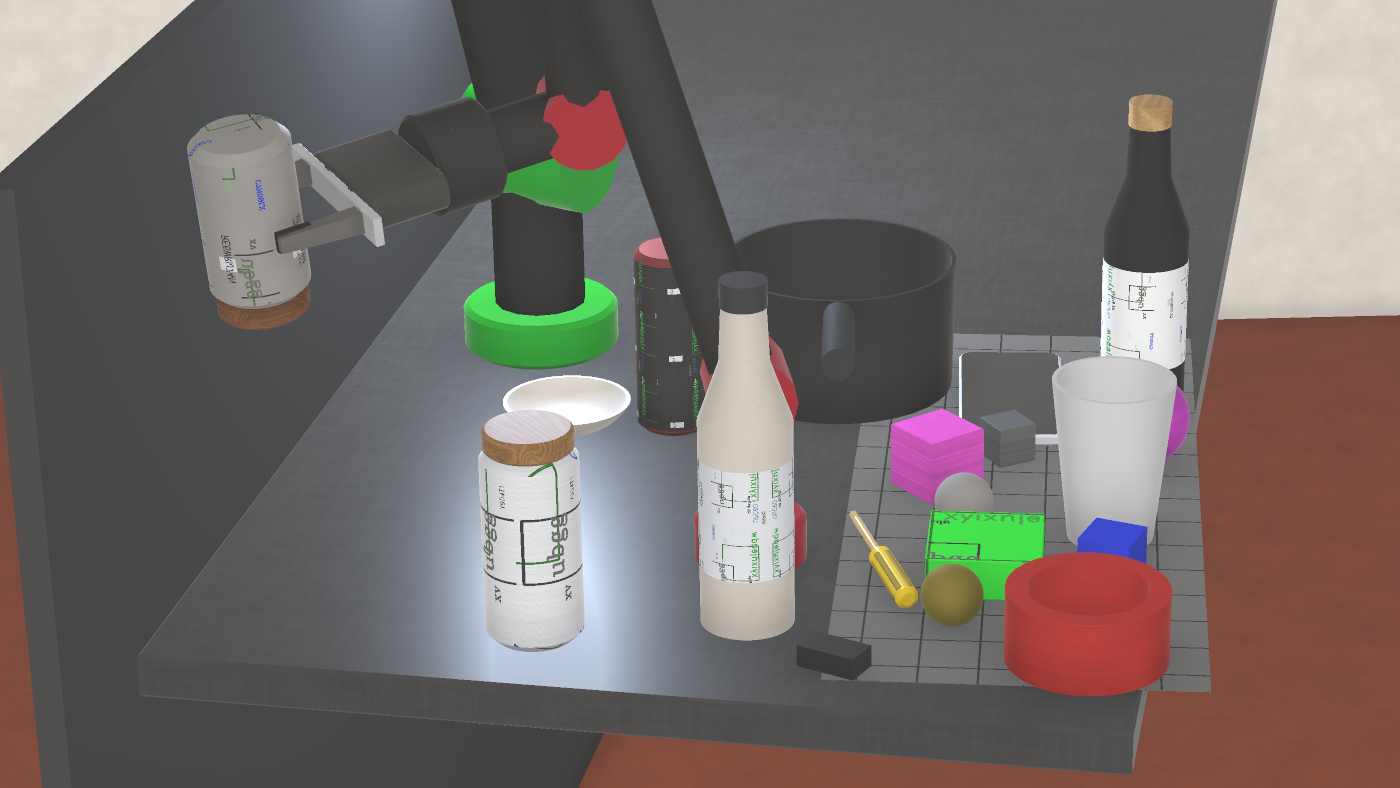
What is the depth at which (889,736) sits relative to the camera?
2.189 m

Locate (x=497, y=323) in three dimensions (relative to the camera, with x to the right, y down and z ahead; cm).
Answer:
(-15.0, -5.2, 268.8)

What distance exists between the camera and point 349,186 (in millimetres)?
2260

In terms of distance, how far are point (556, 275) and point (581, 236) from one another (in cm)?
3.6

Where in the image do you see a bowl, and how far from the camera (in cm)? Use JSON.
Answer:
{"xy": [572, 400], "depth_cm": 262.2}

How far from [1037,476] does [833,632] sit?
0.277 m

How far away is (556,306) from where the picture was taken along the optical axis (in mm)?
2698

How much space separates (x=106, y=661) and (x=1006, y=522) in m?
0.592

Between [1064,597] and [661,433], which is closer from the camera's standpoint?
[1064,597]

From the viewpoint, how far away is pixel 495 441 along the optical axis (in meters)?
2.217

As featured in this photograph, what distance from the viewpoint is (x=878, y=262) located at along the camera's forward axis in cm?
270.8

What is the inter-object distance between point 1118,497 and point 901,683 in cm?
23.4

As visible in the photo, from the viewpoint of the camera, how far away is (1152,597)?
7.263 feet

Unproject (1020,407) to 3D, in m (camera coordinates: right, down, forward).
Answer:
(0.229, 0.010, 2.590)

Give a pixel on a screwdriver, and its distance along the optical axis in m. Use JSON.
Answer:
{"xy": [888, 568], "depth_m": 2.333}

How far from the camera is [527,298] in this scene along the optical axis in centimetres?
269.5

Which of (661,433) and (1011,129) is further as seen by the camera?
(1011,129)

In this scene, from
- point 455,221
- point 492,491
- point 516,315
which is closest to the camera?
point 492,491

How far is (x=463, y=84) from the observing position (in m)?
3.153
